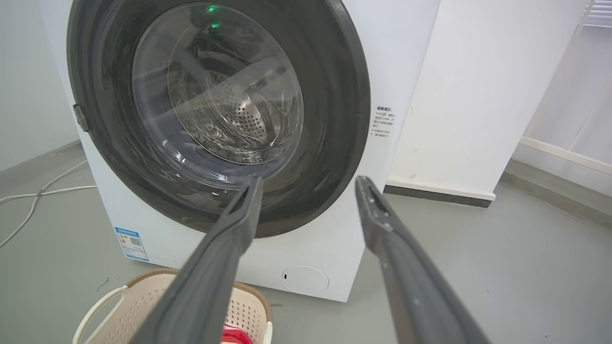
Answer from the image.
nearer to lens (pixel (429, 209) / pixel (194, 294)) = pixel (194, 294)
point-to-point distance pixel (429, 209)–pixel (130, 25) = 44.2 inches
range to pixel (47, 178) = 38.7 inches
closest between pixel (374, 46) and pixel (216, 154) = pixel (374, 46)
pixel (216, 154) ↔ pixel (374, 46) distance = 13.6 inches
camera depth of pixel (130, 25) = 13.7 inches
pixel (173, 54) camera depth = 15.7 inches
